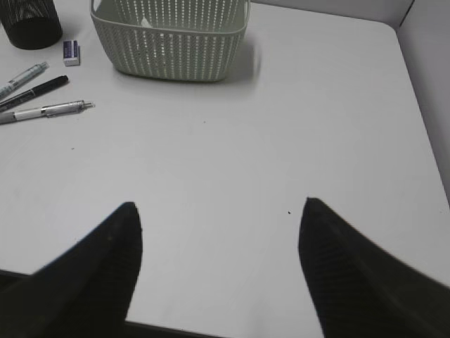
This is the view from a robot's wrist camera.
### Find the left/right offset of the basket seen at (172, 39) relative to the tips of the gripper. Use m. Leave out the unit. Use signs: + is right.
-0.056

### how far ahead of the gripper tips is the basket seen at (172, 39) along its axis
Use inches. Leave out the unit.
14.0

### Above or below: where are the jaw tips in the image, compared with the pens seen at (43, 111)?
below

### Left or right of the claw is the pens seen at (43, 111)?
left

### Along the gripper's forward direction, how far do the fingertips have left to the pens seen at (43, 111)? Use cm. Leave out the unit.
32.5

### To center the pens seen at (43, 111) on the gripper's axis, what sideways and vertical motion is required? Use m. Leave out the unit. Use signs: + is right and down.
-0.217, 0.055

